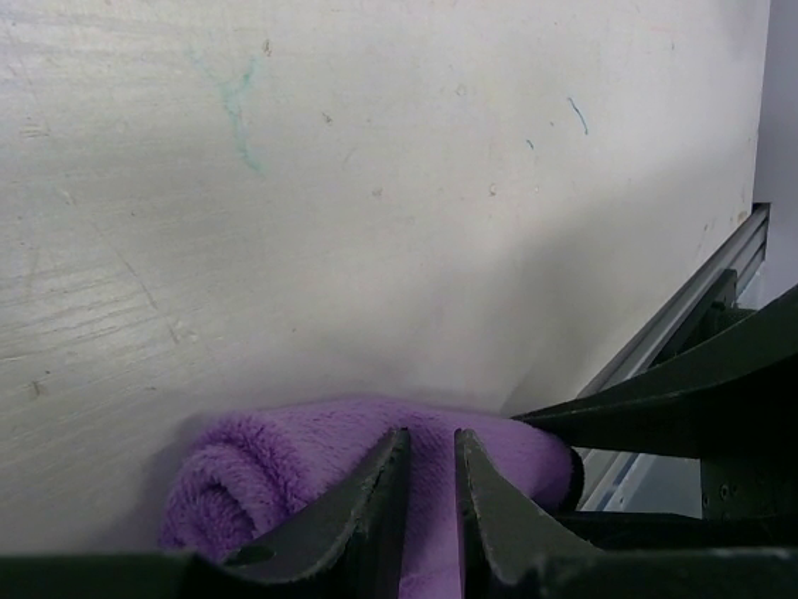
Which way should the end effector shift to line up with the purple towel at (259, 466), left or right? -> Left.
